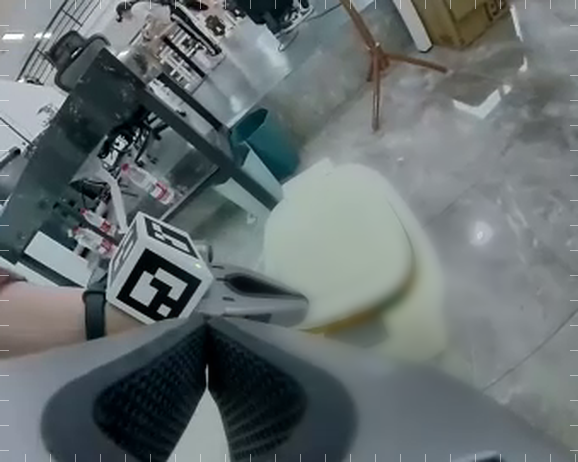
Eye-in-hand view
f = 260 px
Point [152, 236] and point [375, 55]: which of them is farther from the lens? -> point [375, 55]
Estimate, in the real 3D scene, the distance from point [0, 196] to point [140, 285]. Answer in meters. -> 2.115
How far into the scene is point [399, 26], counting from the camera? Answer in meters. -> 1.087
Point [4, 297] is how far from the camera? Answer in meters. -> 0.148
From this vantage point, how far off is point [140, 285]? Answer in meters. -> 0.173
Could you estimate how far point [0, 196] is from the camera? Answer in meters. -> 1.078
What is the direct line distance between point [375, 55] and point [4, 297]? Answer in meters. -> 1.244
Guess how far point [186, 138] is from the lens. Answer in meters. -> 0.668
